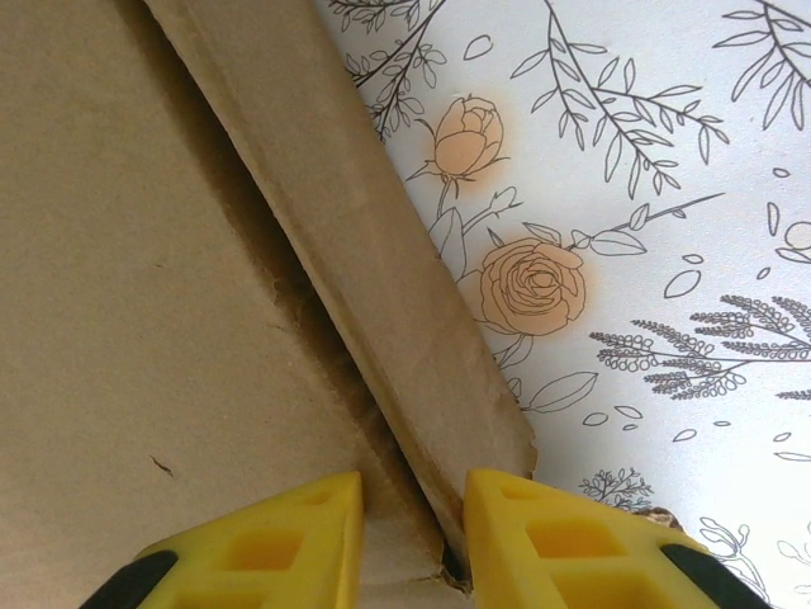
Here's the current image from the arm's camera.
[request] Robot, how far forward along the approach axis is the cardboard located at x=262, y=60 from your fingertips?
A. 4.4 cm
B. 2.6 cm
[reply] B
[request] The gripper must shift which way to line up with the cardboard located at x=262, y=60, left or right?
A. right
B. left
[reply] B
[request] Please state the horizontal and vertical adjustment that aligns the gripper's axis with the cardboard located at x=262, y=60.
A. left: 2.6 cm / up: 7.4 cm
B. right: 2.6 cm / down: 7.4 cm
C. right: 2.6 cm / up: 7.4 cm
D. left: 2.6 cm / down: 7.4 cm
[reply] A
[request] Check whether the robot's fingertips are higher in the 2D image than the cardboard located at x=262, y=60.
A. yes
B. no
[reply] B
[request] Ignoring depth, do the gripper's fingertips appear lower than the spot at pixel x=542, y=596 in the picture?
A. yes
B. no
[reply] B
